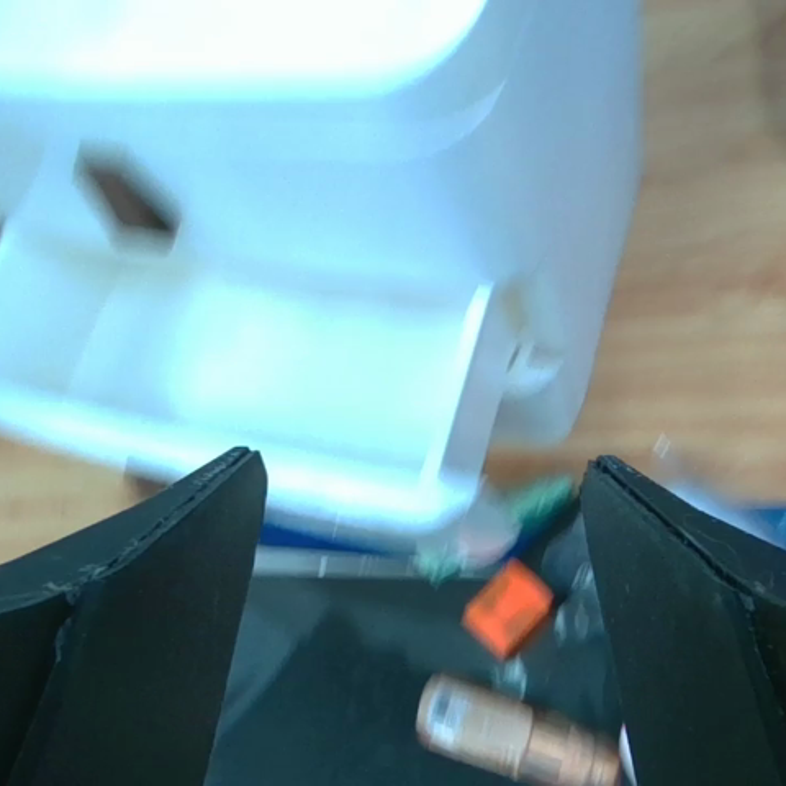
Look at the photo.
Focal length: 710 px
(1) how much left or right till im lined up with the copper-coloured tube @ (x=513, y=734)
Solution: Right: 1.5 in.
(2) Give the depth of the copper-coloured tube @ (x=513, y=734) relative to the camera.
Solution: 11.5 in.
